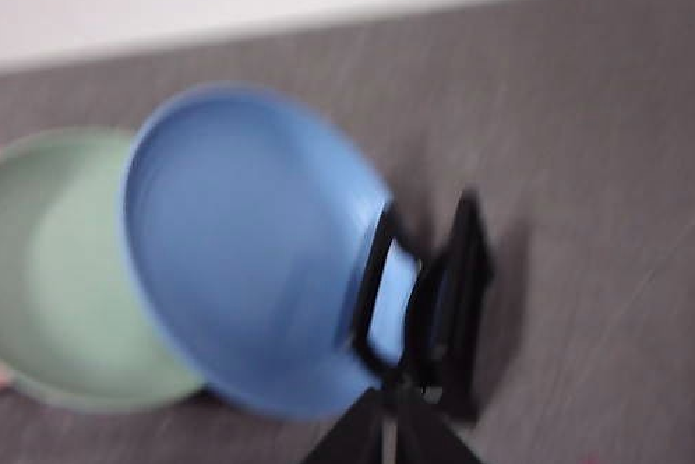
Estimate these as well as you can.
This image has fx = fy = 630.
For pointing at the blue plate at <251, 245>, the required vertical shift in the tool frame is down.
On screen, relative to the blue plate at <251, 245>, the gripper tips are lower.
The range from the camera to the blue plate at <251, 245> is 14.6 inches.
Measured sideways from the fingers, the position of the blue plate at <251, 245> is 3.1 inches left.
